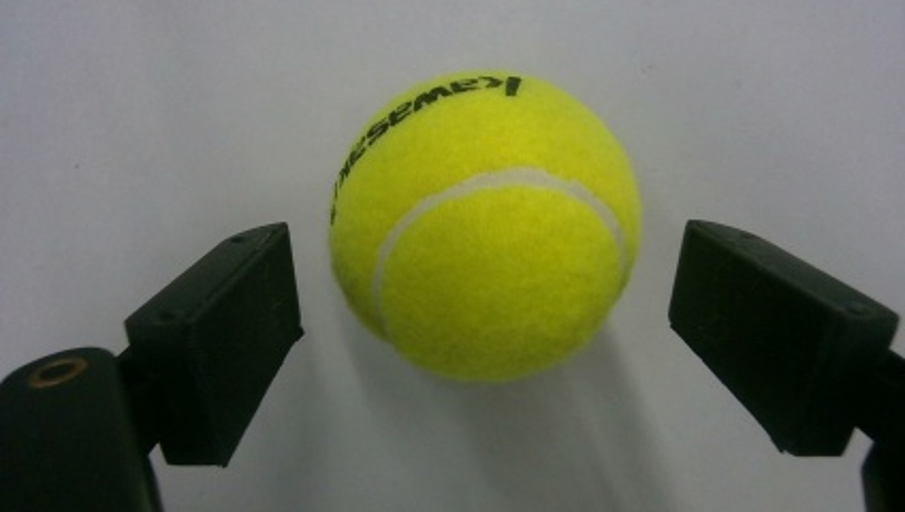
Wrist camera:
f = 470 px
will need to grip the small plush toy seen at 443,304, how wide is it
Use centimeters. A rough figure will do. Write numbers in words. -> small plush toy not visible
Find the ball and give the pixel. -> 485,225
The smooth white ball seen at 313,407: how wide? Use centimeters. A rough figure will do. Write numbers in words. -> not visible
